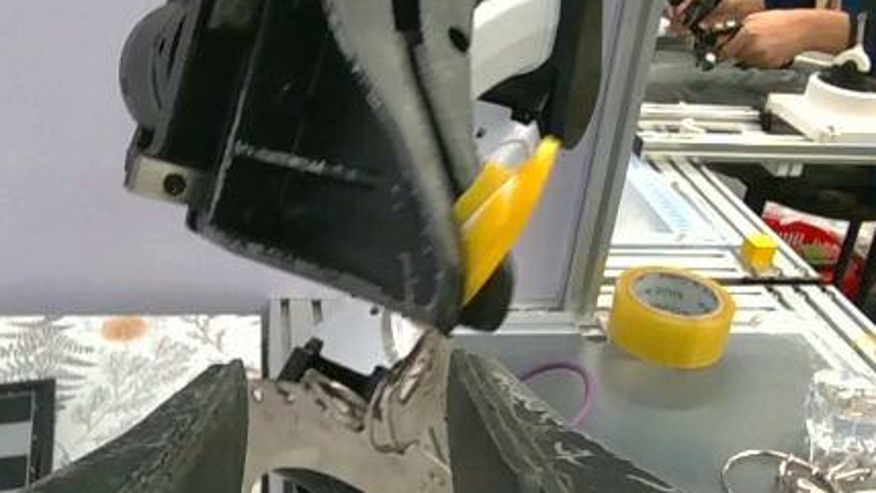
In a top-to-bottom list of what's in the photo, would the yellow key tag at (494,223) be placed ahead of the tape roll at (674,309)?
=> Yes.
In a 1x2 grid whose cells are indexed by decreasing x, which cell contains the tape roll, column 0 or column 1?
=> Column 0.
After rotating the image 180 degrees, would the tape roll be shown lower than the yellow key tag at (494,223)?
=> No.
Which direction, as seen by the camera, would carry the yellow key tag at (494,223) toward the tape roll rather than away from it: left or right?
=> Right.
